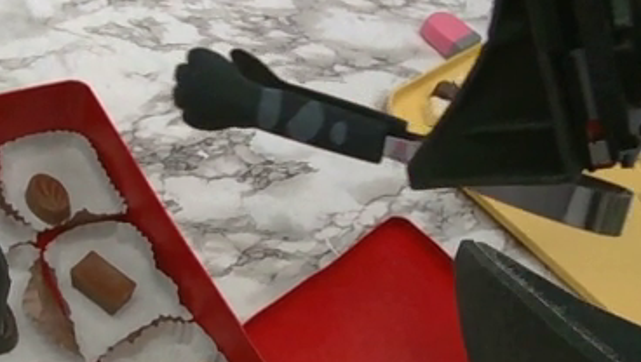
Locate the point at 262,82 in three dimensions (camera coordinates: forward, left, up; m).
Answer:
(0.383, 0.031, 0.050)

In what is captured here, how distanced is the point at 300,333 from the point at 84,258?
145 mm

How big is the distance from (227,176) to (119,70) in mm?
127

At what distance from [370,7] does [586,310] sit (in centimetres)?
70.0

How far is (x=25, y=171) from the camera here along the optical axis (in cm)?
47.5

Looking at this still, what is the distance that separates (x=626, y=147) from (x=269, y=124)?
16.6 cm

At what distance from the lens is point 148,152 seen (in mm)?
543

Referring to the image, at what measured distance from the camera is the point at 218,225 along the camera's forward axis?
524 millimetres

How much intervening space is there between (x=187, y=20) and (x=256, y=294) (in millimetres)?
281

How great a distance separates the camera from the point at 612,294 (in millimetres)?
622

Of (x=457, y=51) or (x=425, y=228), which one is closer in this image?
(x=425, y=228)

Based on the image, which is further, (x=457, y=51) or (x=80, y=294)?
(x=457, y=51)

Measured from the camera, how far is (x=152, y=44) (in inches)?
24.43

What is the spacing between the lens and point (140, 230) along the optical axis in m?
0.467

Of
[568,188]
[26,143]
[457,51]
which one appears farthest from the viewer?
[457,51]

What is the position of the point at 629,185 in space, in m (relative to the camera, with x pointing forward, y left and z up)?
(0.730, -0.288, -0.004)

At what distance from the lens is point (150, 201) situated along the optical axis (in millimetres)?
446

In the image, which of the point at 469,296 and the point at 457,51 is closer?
the point at 469,296

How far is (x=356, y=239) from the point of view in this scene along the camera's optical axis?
563 mm

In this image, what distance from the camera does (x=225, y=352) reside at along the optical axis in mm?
428

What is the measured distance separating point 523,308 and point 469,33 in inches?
27.16

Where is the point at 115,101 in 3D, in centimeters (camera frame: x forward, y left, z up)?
(56.3, 15.7, 6.0)

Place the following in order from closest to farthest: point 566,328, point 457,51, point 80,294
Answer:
point 566,328 < point 80,294 < point 457,51
